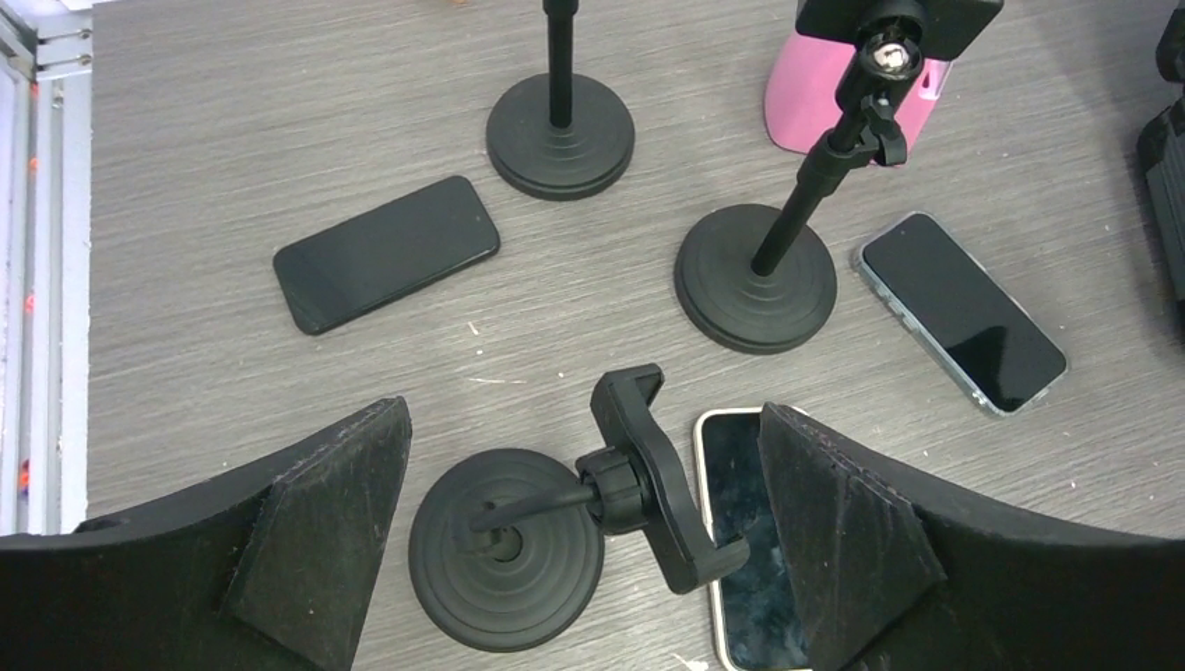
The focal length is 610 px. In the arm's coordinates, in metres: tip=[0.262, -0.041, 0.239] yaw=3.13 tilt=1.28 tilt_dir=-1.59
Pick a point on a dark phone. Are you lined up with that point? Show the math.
Dark phone: pixel (759, 615)
Going straight down, the gripper lands at: (576, 463)
Error right in the picture ≈ 0.106 m
Error up in the picture ≈ -0.052 m
Picture right, in the arm's axes = (cos(yaw), sin(yaw)) = (cos(3.13), sin(3.13)) = (-1.000, 0.012)
Picture up, in the arm's axes = (-sin(yaw), cos(yaw)) = (-0.012, -1.000)
Move = error right · picture right + error up · picture up = 0.106 · (-1.000, 0.012) + (-0.052) · (-0.012, -1.000) = (-0.105, 0.053) m
New position = tip + move = (0.262, -0.041) + (-0.105, 0.053) = (0.157, 0.012) m
Distance to move = √((-0.105)² + 0.053²) = 0.118 m
Lined up (within 0.02 m)? 0.118 ≥ 0.02, so no
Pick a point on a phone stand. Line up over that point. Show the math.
Phone stand: pixel (516, 517)
Going straight down, the gripper lands at: (576, 463)
Error right in the picture ≈ -0.020 m
Error up in the picture ≈ -0.017 m
Picture right, in the arm's axes = (cos(yaw), sin(yaw)) = (cos(3.13), sin(3.13)) = (-1.000, 0.012)
Picture up, in the arm's axes = (-sin(yaw), cos(yaw)) = (-0.012, -1.000)
Move = error right · picture right + error up · picture up = -0.020 · (-1.000, 0.012) + (-0.017) · (-0.012, -1.000) = (0.020, 0.017) m
New position = tip + move = (0.262, -0.041) + (0.020, 0.017) = (0.282, -0.024) m
Distance to move = √(0.020² + 0.017²) = 0.026 m
Lined up before the move (within 0.02 m)? 0.026 ≥ 0.02, so no
